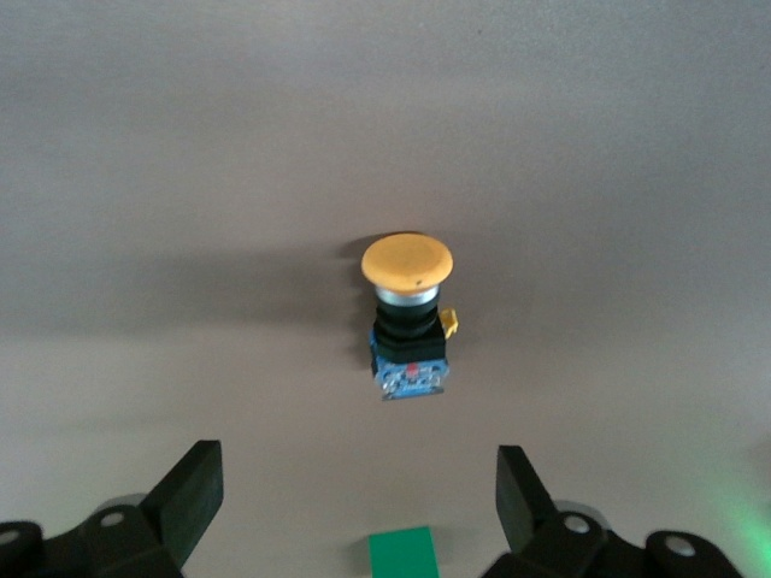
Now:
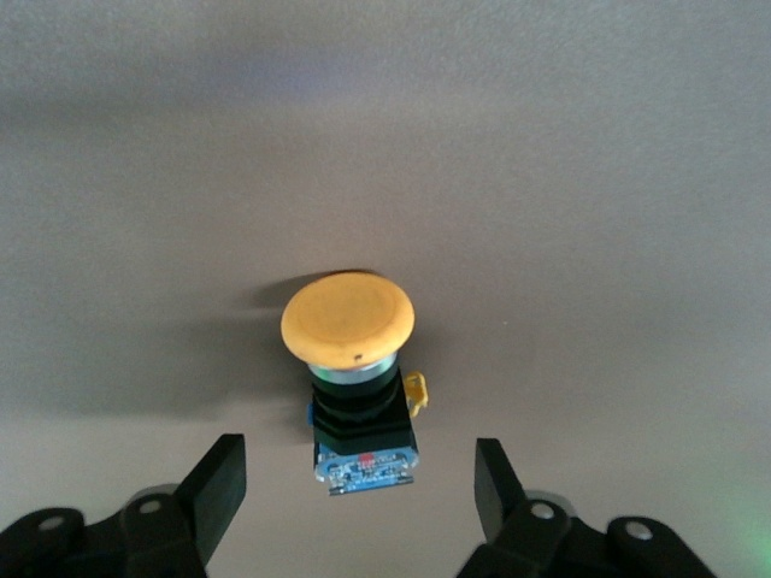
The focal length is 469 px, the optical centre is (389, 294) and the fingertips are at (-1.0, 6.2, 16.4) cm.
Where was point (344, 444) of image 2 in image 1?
[398, 355]
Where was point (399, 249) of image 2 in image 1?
[440, 218]
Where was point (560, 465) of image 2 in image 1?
[548, 397]
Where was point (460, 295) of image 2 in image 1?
[481, 253]
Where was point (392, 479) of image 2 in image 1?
[428, 389]
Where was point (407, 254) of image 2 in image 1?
[446, 222]
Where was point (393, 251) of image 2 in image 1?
[436, 219]
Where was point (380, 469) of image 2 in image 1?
[420, 378]
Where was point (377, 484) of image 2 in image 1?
[417, 392]
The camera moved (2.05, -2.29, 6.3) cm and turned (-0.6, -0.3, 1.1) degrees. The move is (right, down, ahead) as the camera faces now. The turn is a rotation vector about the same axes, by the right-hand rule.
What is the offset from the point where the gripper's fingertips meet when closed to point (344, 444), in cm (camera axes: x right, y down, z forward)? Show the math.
Match in image 1: (398, 355)
Lens distortion: small
Without the rotation = (398, 355) rotated by (0.6, 0.3, -1.1) degrees = (402, 350)
Disparity in y = 350 − 444 = -94 px
Pixels from centre = 350 − 294 = 56 px
Depth = (focal length × move down − pixels from centre × move ahead) ÷ disparity = (469 × (-2.29) − 56 × 6.3) ÷ (-94) = (-1074.01 − 352.8) ÷ (-94) = -1426.81 ÷ (-94) = 15.2 cm
Right of the camera = (x − centre x) × depth ÷ focal length = (344 − 389) × 15.2 ÷ 469 = -1.5 cm
Down from the camera = (y − centre y) × depth ÷ focal length = (444 − 294) × 15.2 ÷ 469 = 4.9 cm
From the fingertips = (right, down, depth) − fingertips = (-1.5, 4.9, 15.2) − (-1.0, 6.2, 16.4) = (-0.5, -1.3, -1.2) cm
Between the fingers? maybe
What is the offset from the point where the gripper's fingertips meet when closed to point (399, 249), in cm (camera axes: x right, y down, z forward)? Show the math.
Match in image 1: (440, 218)
Lens distortion: small
Without the rotation = (440, 218) rotated by (0.6, 0.3, -1.1) degrees = (441, 212)
Disparity in x = 441 − 399 = 42 px
Pixels from centre = 441 − 389 = 52 px
Depth = (focal length × move right − pixels from centre × move ahead) ÷ disparity = (469 × 2.05 − 52 × 6.3) ÷ 42 = (961.45 − 327.6) ÷ 42 = 633.85 ÷ 42 = 15.1 cm
Right of the camera = (x − centre x) × depth ÷ focal length = (399 − 389) × 15.1 ÷ 469 = 0.3 cm
Down from the camera = (y − centre y) × depth ÷ focal length = (249 − 294) × 15.1 ÷ 469 = -1.4 cm
From the fingertips = (right, down, depth) − fingertips = (0.3, -1.4, 15.1) − (-1.0, 6.2, 16.4) = (1.3, -7.6, -1.3) cm
Between the fingers? no
